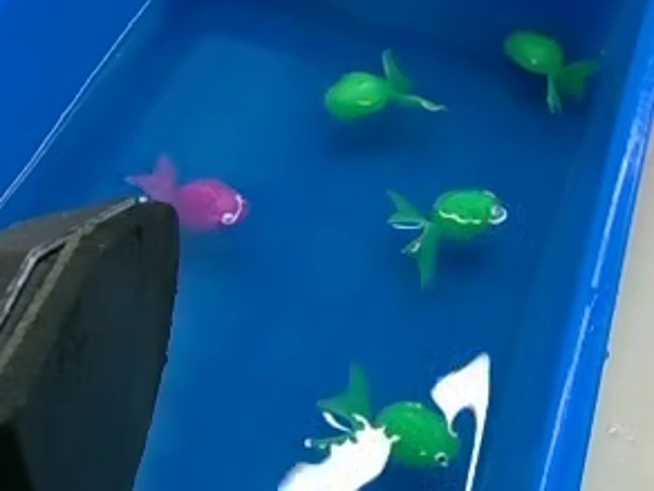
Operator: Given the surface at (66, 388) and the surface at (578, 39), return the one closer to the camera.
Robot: the surface at (66, 388)
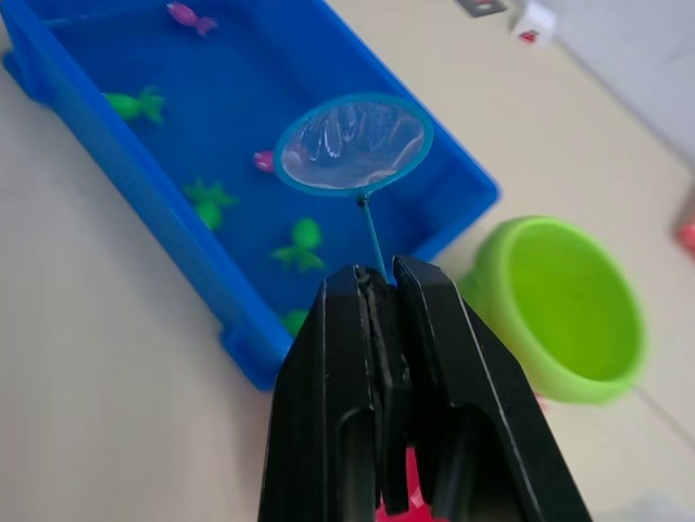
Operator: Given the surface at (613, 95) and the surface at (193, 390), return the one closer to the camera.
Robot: the surface at (193, 390)
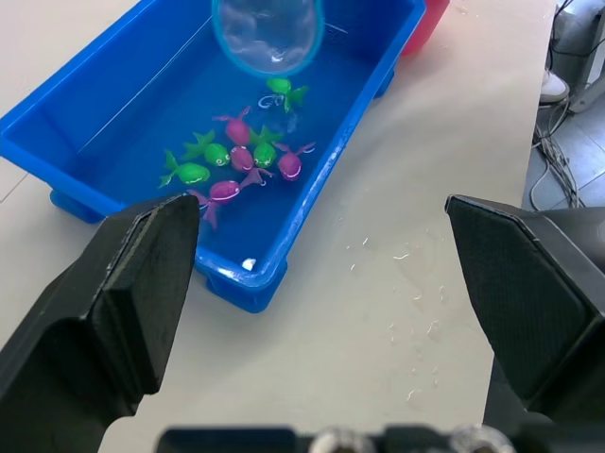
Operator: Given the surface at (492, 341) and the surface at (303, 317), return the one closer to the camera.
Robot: the surface at (492, 341)
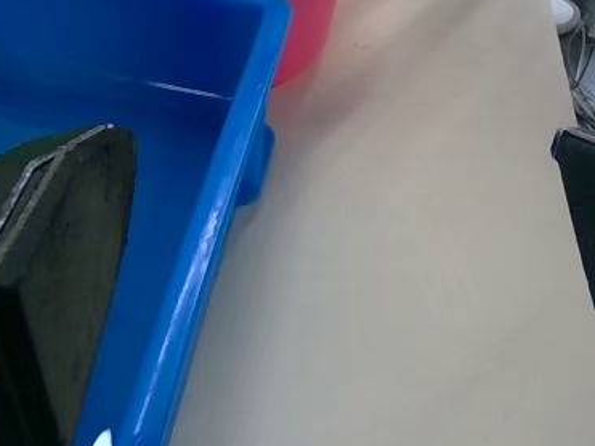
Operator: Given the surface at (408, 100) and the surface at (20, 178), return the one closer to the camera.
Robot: the surface at (20, 178)
